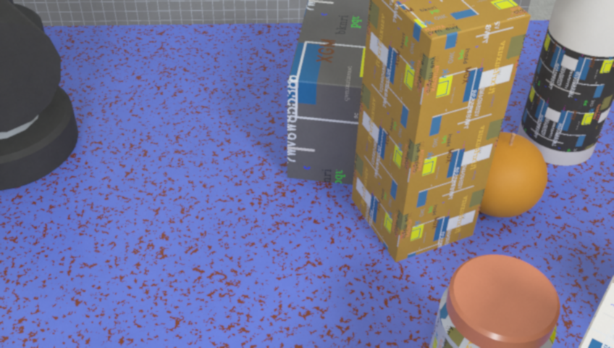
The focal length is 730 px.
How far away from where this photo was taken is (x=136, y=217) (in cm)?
56.6

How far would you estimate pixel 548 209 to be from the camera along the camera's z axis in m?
0.582

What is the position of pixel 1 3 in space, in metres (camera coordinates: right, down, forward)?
(-0.225, -0.125, 0.538)

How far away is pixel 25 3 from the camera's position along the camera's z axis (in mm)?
885

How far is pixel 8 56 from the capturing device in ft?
1.717

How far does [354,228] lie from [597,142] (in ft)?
0.799

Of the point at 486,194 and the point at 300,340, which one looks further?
the point at 486,194

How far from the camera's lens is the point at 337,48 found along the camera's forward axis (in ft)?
1.850

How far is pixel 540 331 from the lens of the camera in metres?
0.370

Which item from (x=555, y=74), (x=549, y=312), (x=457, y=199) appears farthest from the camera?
(x=555, y=74)

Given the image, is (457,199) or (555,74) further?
(555,74)

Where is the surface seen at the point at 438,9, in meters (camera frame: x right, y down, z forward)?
(0.077, -0.096, 0.429)

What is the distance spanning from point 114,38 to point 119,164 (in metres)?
0.192

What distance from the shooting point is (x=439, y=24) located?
1.369 feet

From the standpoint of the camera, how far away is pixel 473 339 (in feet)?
1.239

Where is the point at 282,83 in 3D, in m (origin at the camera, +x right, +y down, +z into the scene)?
(-0.024, -0.086, 0.697)

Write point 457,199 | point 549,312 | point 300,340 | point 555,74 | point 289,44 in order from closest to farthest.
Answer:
1. point 549,312
2. point 300,340
3. point 457,199
4. point 555,74
5. point 289,44

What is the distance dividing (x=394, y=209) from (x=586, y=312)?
15.1 cm

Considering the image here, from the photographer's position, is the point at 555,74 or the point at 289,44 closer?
the point at 555,74

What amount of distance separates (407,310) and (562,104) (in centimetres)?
21.4

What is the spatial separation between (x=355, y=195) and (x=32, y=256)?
245mm

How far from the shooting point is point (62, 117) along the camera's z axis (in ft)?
1.956

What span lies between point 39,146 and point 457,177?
1.058 ft
